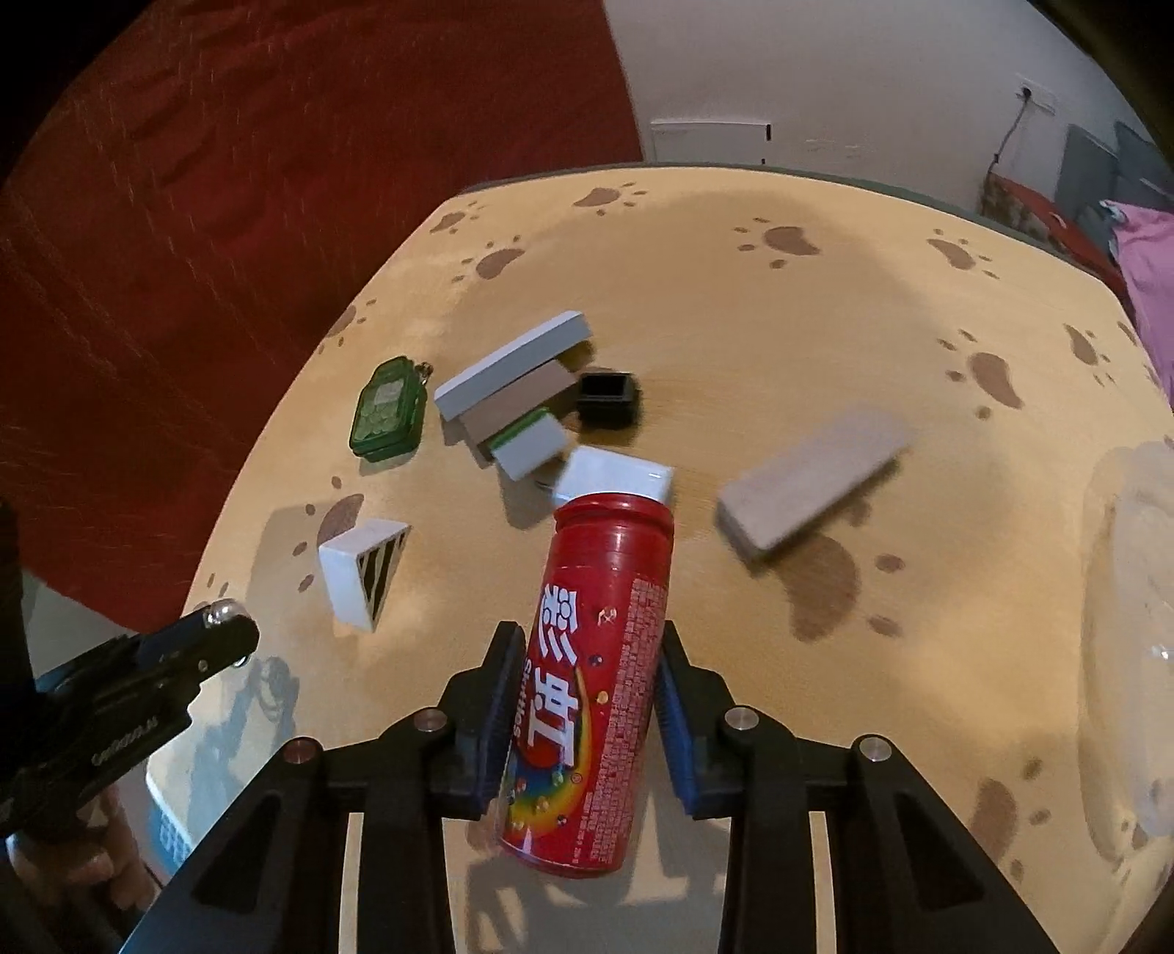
Jaw opening for the red tube in cm?
2.9 centimetres.

What is the depth value of the grey wooden block at (564,329) in cm?
22.0 centimetres.

Need depth of the red tube from the camera. Report lengths in cm.
9.0 centimetres.

Based on this photo, what's the distance between the red tube at (585,700) and the grey wooden block at (564,329) in cm?
18.9 centimetres.

